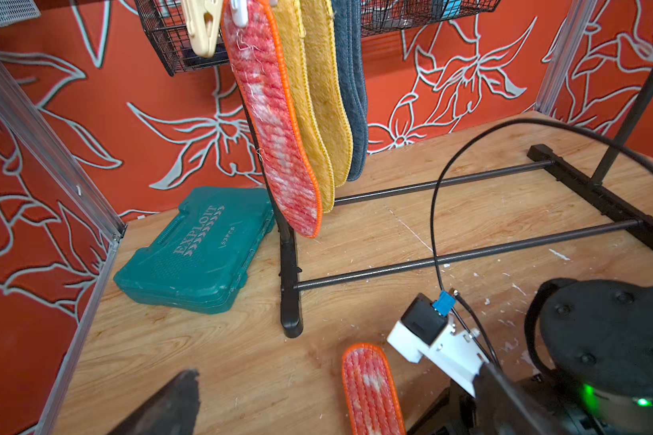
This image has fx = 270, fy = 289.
1. Were the bolt at (588, 360) moved across to the gripper's other side, would it appear left of the gripper in the image?
Yes
2. In the camera image, which one lacks the other on its right side: the bolt at (588, 360) or the mottled red-white insole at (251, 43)?
The bolt
3. Suppose you tipped the photo onto its side so its top edge faced right. Which of the bolt at (588, 360) or the mottled red-white insole would sit nearer the right edge?
The mottled red-white insole
4. Which edge of the image, right or left, is the mottled red-white insole closer to than the gripper is?
Left
